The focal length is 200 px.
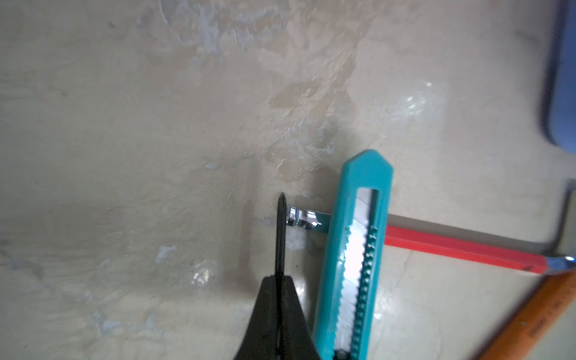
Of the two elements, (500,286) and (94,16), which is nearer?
(94,16)

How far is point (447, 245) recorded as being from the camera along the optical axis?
112 millimetres

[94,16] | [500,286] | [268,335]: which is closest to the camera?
[268,335]

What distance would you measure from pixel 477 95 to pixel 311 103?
10.0 centimetres

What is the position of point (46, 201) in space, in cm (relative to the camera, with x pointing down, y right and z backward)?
(1.4, -12.2, -10.6)

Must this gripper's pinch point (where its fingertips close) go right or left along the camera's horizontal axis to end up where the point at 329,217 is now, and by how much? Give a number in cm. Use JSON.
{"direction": "right", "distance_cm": 2.9}

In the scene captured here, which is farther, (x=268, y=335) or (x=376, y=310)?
(x=376, y=310)

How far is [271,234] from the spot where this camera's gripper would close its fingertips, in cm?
2.8

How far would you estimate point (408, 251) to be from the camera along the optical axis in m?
0.12

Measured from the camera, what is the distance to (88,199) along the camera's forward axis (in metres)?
0.11

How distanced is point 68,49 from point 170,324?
0.485 feet

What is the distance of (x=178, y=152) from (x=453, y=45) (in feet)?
0.55

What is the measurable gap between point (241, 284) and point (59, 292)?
9.7 centimetres

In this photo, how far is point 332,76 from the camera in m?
0.11

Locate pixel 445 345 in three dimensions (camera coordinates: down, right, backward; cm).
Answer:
(9.9, 10.4, -12.4)

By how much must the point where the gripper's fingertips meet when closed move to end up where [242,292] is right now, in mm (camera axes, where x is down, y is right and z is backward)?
(12, -19, -20)

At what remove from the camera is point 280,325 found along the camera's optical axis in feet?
0.23

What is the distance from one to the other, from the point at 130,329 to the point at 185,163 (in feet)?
0.30

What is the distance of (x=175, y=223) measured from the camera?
0.11 metres

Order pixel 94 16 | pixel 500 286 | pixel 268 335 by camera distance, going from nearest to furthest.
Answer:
pixel 268 335, pixel 94 16, pixel 500 286

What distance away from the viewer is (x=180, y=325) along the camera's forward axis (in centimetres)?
11.3

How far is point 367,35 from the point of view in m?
0.11

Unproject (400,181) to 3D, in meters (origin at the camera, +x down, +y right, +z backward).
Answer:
(0.004, 0.073, -0.118)

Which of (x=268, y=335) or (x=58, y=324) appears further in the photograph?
(x=58, y=324)

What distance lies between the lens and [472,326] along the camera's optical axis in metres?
0.12

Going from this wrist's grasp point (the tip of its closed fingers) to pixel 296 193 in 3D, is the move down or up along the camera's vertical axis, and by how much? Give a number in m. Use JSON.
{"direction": "up", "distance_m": 0.041}

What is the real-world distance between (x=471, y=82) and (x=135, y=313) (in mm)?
229
